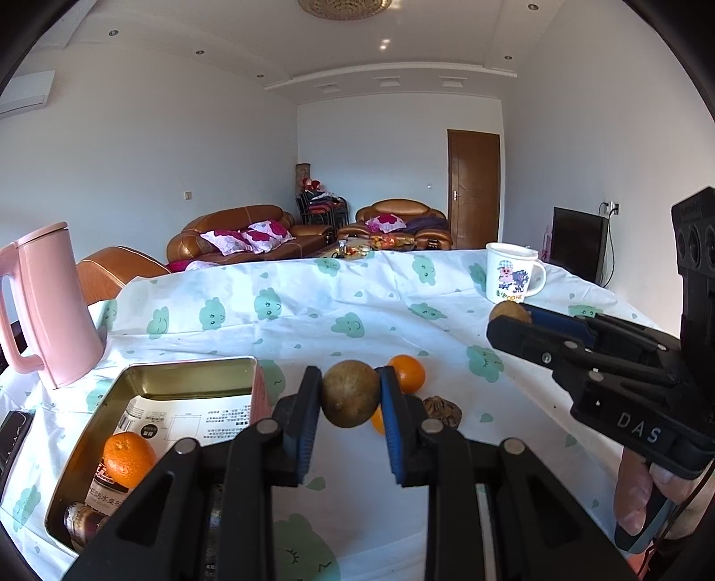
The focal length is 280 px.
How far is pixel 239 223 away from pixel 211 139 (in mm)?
1149

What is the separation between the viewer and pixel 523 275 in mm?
390

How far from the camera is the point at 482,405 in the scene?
21.9 cm

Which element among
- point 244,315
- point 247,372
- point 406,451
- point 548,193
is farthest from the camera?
point 548,193

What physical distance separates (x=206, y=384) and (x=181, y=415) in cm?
4.1

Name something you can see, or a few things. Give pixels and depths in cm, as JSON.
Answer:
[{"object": "open tin", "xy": [148, 385], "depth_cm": 21.3}, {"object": "tablecloth", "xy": [313, 313], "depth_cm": 41.3}, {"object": "brown round fruit", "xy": [351, 400], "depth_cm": 10.1}]

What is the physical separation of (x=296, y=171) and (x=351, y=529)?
16.382ft

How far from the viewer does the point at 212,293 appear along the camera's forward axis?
0.408 metres

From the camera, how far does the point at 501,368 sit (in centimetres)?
25.8

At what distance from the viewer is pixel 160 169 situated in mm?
1958

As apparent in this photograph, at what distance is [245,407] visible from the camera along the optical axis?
222 mm

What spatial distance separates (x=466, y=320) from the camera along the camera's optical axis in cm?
37.7

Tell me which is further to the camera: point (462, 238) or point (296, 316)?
point (462, 238)

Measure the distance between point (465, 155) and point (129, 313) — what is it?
4622 millimetres

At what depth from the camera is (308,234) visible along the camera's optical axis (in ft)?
11.336

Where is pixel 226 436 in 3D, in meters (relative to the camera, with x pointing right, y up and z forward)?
(-0.102, -0.108, 0.191)

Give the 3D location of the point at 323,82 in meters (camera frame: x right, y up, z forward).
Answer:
(-0.398, 3.338, 3.062)

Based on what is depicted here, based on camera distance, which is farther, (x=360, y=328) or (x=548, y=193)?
(x=548, y=193)
